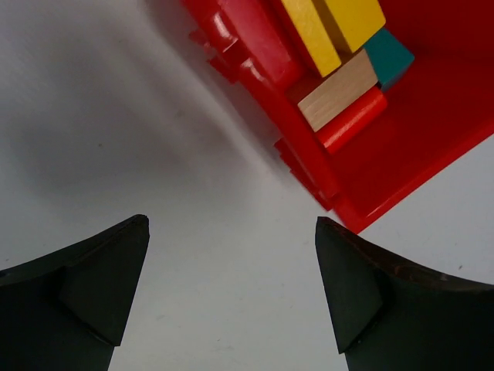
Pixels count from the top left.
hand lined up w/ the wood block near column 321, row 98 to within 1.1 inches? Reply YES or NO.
NO
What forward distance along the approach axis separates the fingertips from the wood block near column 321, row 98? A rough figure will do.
3 inches
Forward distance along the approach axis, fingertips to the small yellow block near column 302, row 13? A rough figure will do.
4 inches
